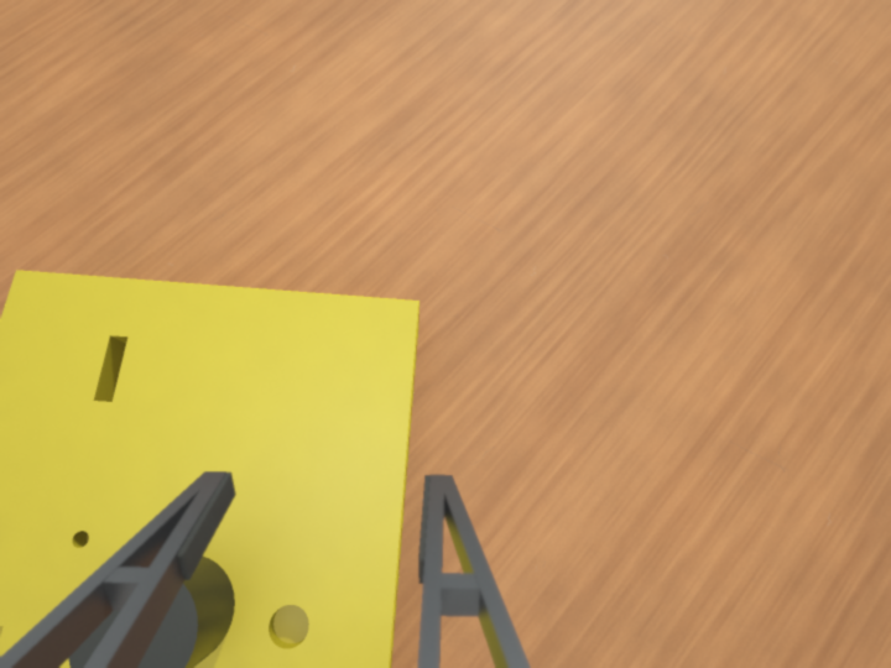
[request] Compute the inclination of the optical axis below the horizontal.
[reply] About 73 deg
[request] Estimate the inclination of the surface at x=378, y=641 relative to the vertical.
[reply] About 90 deg
